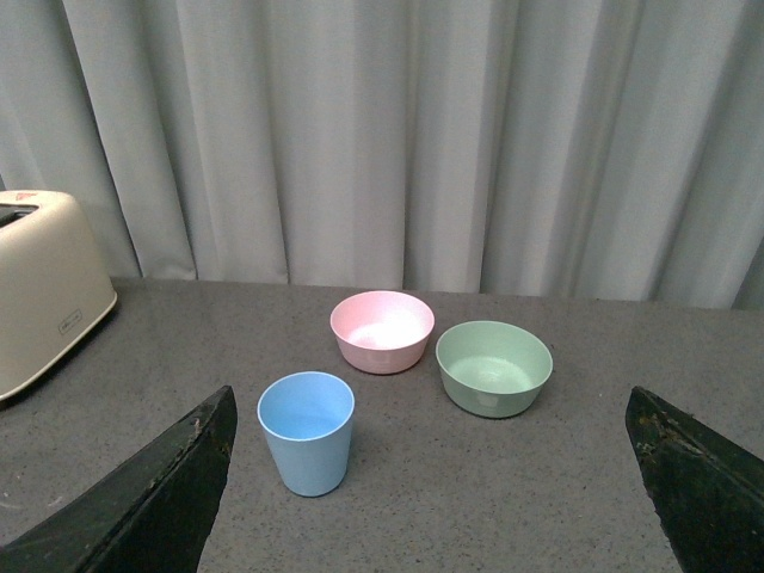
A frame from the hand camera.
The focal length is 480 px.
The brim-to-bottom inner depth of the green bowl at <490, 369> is 4.5 cm.
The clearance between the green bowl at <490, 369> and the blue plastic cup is 11.0 cm.
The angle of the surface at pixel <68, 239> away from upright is 4°.
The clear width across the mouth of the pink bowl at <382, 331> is 11.5 cm.
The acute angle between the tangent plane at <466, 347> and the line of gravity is 23°.
